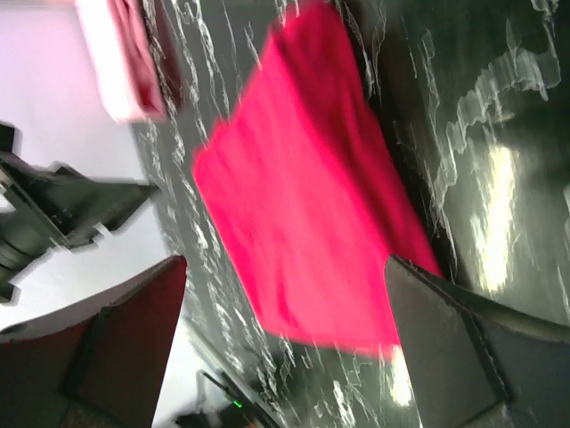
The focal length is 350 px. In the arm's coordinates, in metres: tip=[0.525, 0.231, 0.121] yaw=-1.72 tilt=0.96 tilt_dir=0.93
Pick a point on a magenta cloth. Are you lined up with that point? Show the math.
Magenta cloth: pixel (297, 180)
Spot straight below the gripper: (407, 207)
Offset right in the picture ≈ -0.069 m
Offset up in the picture ≈ 0.002 m
Picture right, in the arm's axes = (cos(yaw), sin(yaw)) = (cos(-1.72), sin(-1.72)) = (-0.149, -0.989)
Picture up, in the arm's axes = (-sin(yaw), cos(yaw)) = (0.989, -0.149)
Move = offset right × picture right + offset up × picture up = -0.069 × (-0.149, -0.989) + 0.002 × (0.989, -0.149) = (0.012, 0.068) m
New position = tip + move = (0.525, 0.231) + (0.012, 0.068) = (0.537, 0.299) m
Length of the move = √(0.012² + 0.068²) = 0.069 m
Lined up (within 0.02 m)? 0.069 ≥ 0.02, so no
